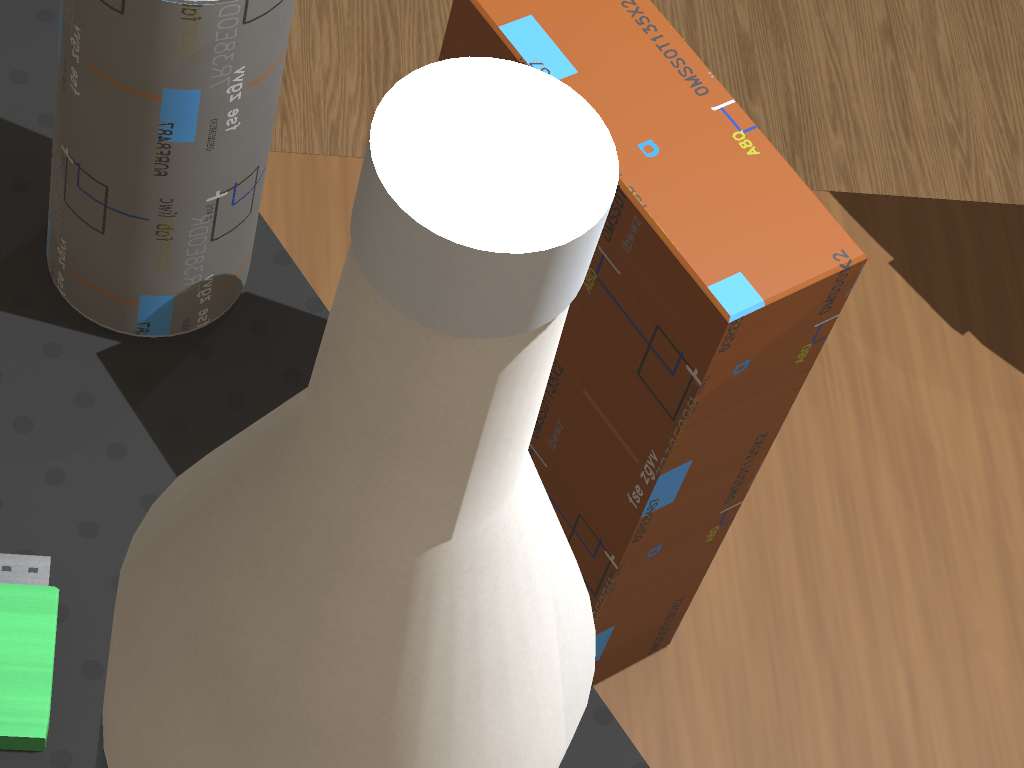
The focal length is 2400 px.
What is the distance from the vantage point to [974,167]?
1705 mm

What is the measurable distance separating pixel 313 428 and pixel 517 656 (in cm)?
5.1

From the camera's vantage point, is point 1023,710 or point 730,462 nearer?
point 730,462

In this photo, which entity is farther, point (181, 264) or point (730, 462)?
point (181, 264)

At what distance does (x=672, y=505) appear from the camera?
0.521 metres

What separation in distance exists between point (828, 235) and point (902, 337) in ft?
0.681

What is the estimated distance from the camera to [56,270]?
61.9 centimetres

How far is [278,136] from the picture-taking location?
5.245 feet

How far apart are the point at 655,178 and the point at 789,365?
0.051 m

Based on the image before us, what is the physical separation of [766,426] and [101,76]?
17.0 cm

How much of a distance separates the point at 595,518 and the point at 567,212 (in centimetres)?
25.6

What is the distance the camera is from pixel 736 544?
2.049 ft

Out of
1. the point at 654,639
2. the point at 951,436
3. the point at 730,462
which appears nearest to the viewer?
the point at 730,462

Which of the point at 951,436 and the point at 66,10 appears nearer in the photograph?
the point at 66,10

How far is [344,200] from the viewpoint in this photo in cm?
66.4

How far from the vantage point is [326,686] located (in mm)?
340

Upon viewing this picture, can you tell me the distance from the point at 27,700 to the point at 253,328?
0.126 m

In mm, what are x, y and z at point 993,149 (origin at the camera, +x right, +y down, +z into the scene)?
(344, -168, 1719)

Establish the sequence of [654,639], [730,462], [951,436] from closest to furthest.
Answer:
[730,462] → [654,639] → [951,436]

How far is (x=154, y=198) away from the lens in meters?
0.574

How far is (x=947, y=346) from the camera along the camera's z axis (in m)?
0.676

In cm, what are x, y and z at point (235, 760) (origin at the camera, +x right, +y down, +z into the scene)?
(-4.0, 5.5, 35.1)

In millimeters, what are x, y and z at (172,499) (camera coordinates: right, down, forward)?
(-52, 18, 370)
